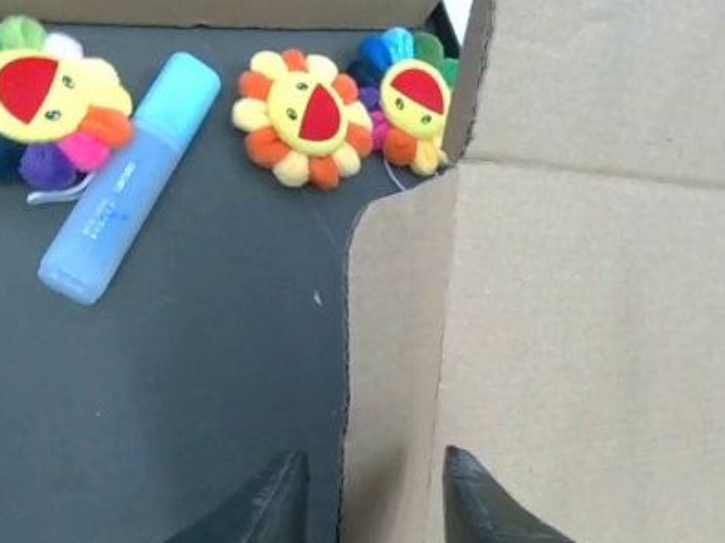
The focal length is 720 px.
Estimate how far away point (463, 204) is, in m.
0.165
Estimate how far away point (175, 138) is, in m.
0.286
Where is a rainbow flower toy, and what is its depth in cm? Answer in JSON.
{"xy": [17, 103], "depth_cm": 25.5}
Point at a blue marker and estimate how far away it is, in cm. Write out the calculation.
Pixel: (83, 259)
Endpoints: (107, 163), (158, 195)
Size in the image = sqrt((158 - 107)^2 + (195 - 163)^2) = 60 px
True size: about 2.2 cm
Depth = focal length * true size / size in the image = 720 * 2.2 / 60 = 26.4 cm
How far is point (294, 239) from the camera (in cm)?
31.9
